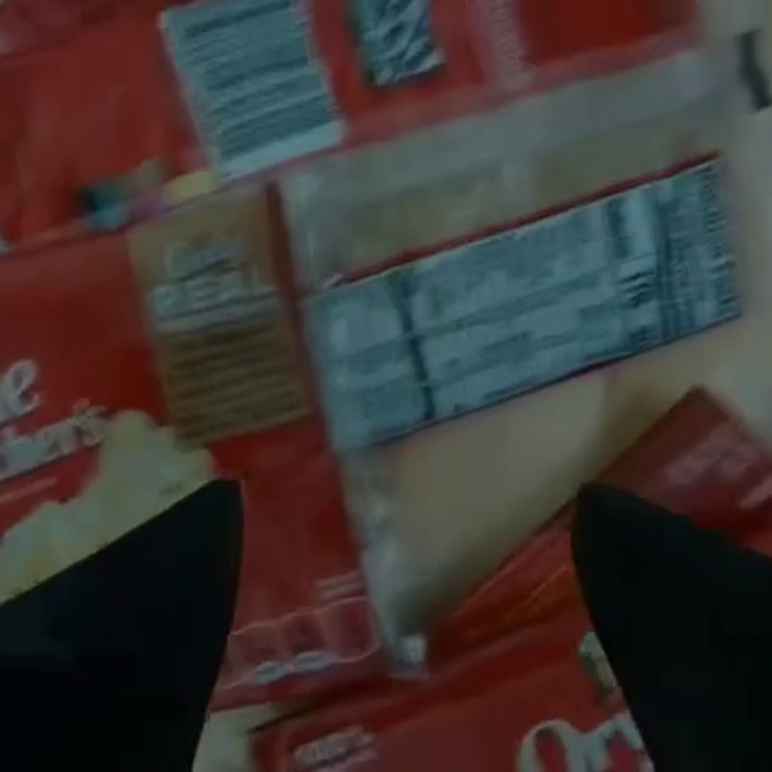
Operator: Gripper-to-grey-backed bag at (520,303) alignment offset, please. Report lengths in centimeters. Return JSON. Count left and up as positive.
Robot: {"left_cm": -2.8, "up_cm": 2.1}
Operator: How far must I push the gripper forward so the fingertips line up with the grey-backed bag, in centimeters? Return JSON.
Robot: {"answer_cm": 5.9}
